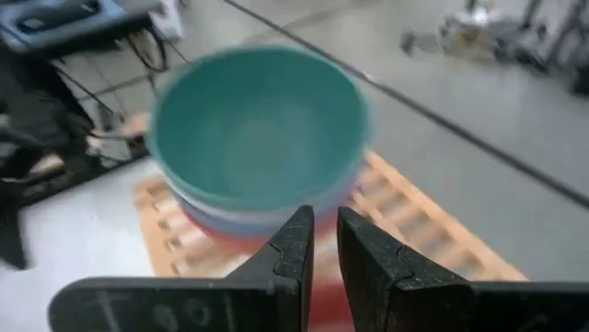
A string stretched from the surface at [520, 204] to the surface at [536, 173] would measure 24 cm.
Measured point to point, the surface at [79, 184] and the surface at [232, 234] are 56 cm apart.
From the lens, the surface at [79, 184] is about 59 cm away.
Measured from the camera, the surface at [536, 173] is 145 cm away.
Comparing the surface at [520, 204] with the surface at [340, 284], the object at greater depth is the surface at [520, 204].
